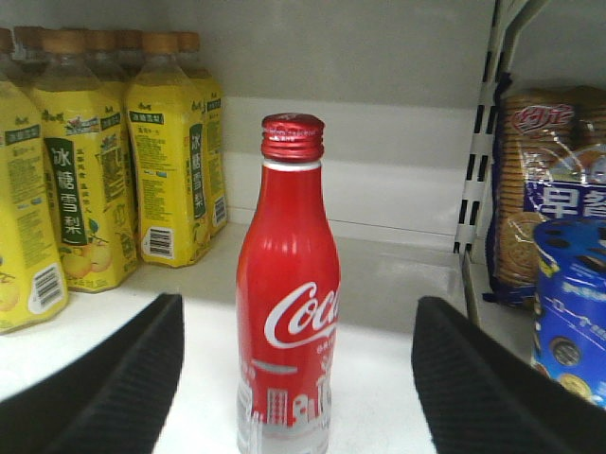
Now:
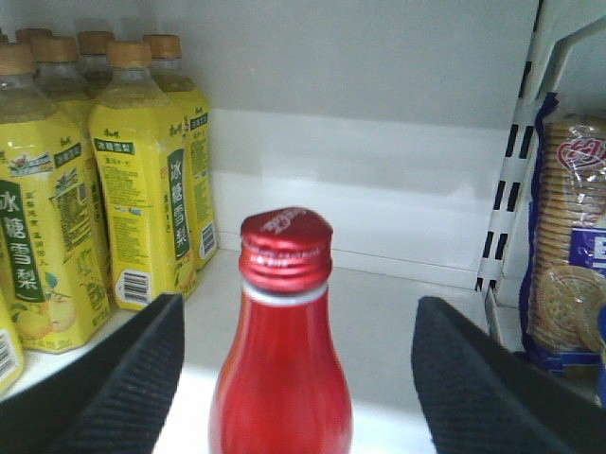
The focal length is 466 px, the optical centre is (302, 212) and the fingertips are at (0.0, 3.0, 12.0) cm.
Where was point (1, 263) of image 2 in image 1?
[52, 211]
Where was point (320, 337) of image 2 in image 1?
[316, 200]
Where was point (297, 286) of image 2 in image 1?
[301, 155]
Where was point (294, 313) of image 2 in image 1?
[299, 177]
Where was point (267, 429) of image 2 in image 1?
[278, 261]
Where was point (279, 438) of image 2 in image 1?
[288, 268]
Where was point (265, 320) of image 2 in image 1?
[279, 182]
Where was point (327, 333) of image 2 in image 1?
[321, 199]
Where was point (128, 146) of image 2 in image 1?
[158, 116]
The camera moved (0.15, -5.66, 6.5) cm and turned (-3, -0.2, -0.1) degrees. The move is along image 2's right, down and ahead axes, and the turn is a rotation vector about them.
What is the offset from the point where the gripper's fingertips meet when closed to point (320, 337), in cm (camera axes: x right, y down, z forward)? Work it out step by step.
In image 1: (316, 200)
Lens distortion: small
Without the rotation = (316, 200) rotated by (3, 0.2, 0.1) degrees = (318, 176)
Parallax in y = 176 - 337 = -161 px
Pixels from centre = 176 - 212 = -36 px
Depth = (focal length * move down - pixels from centre * move ahead) / parallax = (466 * (-5.66) - (-36) * 6.5) / (-161) = (-2637.56 - (-234)) / (-161) = -2403.56 / (-161) = 14.9 cm
Right of the camera = (x - centre x) * depth / focal length = (320 - 302) * 14.9 / 466 = 0.6 cm
Down from the camera = (y - centre y) * depth / focal length = (337 - 212) * 14.9 / 466 = 4.0 cm
Offset = (right, down, depth) - fingertips = (0.6, 4.0, 14.9) - (0.0, 3.0, 12.0) = (0.6, 1.0, 2.9) cm
Between the fingers? no
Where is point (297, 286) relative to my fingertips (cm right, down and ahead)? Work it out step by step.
In image 1: (301, 155)
Lens distortion: small
Without the rotation = (301, 155) rotated by (3, 0.2, 0.1) degrees = (303, 130)
Parallax in y = 130 - 286 = -156 px
Pixels from centre = 130 - 212 = -82 px
Depth = (focal length * move down - pixels from centre * move ahead) / parallax = (466 * (-5.66) - (-82) * 6.5) / (-156) = (-2637.56 - (-533)) / (-156) = -2104.56 / (-156) = 13.5 cm
Right of the camera = (x - centre x) * depth / focal length = (297 - 302) * 13.5 / 466 = -0.1 cm
Down from the camera = (y - centre y) * depth / focal length = (286 - 212) * 13.5 / 466 = 2.1 cm
Offset = (right, down, depth) - fingertips = (-0.1, 2.1, 13.5) - (0.0, 3.0, 12.0) = (-0.1, -0.9, 1.5) cm
Between the fingers? no
